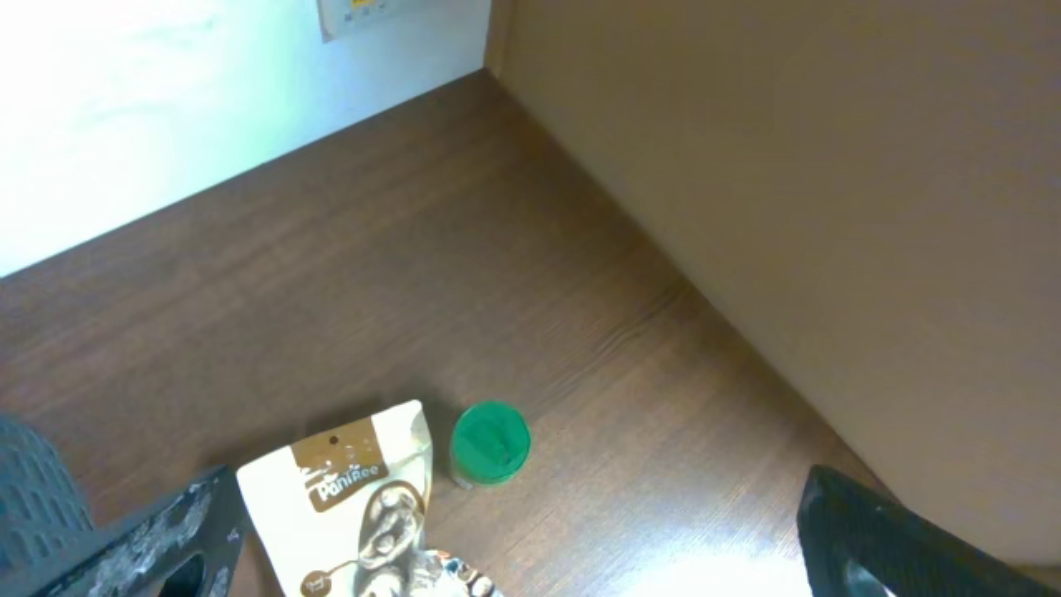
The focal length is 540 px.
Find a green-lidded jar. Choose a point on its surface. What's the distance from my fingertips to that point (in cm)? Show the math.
Where the fingertips would meet: pixel (524, 494), depth ≈ 9.5 cm
Green-lidded jar: pixel (491, 433), depth ≈ 45.3 cm
Forward = object depth - fingertip depth = 45.3 - 9.5 = 35.8 cm
Right of the fingertips ≈ -2.9 cm
Down from the fingertips ≈ 8.0 cm
Distance = √(forward² + right² + down²) = √(35.8² + (-2.9)² + 8.0²) = 36.8 cm
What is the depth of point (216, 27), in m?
0.461
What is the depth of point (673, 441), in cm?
56.9
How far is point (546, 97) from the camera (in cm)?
70.4
